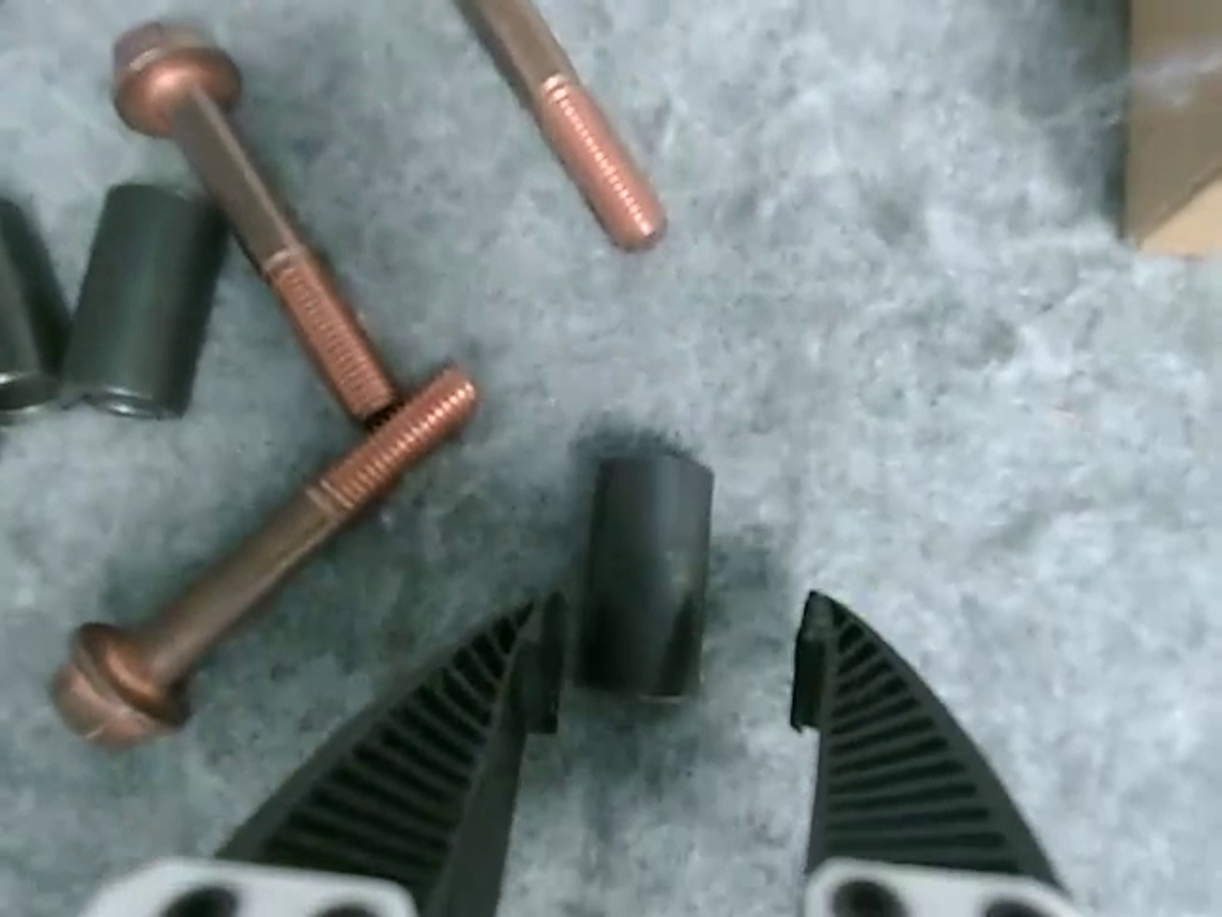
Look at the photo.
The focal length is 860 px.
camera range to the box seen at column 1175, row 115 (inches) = 5.0
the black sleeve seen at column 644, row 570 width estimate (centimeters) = 1.9
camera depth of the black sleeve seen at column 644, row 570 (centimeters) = 12.1
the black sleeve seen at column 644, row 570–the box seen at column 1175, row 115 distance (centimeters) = 10.3
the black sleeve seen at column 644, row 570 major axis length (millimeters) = 40
